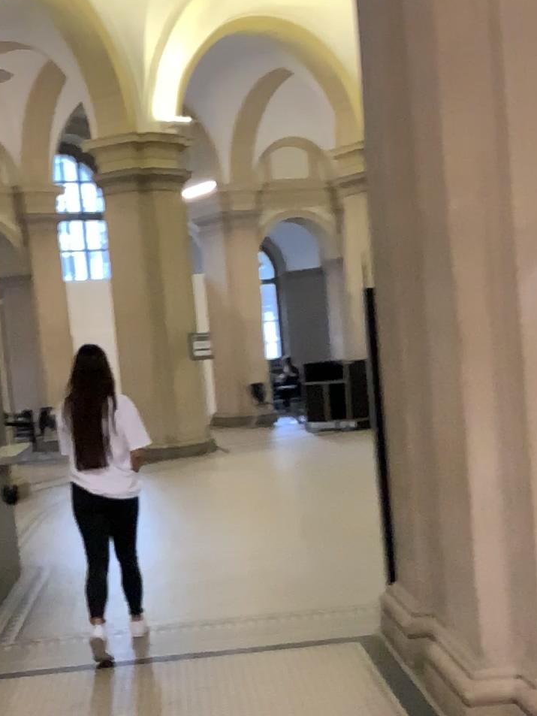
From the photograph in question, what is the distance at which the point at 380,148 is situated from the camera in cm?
496

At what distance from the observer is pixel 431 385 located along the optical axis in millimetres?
4776

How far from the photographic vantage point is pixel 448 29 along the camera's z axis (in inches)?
178

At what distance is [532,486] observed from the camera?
4393 mm

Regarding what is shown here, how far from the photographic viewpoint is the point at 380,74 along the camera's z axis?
4.87 metres

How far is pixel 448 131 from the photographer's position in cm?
455
